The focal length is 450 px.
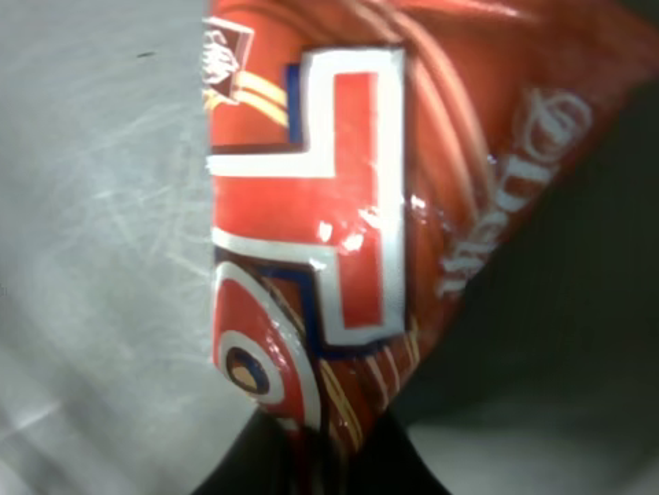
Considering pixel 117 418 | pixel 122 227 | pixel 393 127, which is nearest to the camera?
pixel 393 127

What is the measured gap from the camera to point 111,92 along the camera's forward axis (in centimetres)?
7.4

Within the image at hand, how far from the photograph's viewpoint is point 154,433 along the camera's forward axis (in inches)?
4.14

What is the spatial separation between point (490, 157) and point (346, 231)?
2.2cm

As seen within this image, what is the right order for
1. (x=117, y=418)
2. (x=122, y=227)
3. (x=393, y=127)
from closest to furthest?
(x=393, y=127)
(x=122, y=227)
(x=117, y=418)

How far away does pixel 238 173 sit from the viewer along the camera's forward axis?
6.5 centimetres

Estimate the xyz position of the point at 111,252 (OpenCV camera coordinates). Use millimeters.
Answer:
(-43, 1, 87)

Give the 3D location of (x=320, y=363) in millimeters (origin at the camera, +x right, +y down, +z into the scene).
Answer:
(-1, 18, 68)

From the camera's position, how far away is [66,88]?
0.243 feet

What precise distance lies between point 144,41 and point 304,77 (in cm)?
2.9

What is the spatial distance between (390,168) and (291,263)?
0.77 inches

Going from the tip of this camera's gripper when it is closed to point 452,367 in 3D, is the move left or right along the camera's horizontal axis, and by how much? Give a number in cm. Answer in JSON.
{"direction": "right", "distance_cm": 2.9}

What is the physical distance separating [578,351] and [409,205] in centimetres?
5.2

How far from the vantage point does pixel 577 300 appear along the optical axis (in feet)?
0.274

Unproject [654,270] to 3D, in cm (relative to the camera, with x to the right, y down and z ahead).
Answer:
(5.7, 0.4, 8.0)

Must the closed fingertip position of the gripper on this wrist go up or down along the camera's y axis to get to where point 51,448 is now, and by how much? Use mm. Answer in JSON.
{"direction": "down", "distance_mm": 18}

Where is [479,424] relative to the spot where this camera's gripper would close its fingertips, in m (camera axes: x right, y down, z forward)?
(0.036, 0.004, 0.001)

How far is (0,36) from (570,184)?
98 mm

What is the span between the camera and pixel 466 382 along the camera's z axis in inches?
3.64

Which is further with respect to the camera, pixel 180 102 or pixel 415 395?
pixel 415 395

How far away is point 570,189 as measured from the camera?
76 millimetres

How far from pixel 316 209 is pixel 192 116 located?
0.095 feet

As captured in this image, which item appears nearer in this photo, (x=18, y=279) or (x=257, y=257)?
(x=257, y=257)

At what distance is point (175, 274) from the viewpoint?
87mm

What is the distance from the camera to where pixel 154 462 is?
4.29 inches

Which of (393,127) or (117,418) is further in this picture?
(117,418)

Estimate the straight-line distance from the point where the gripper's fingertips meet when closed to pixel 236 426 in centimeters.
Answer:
2.0
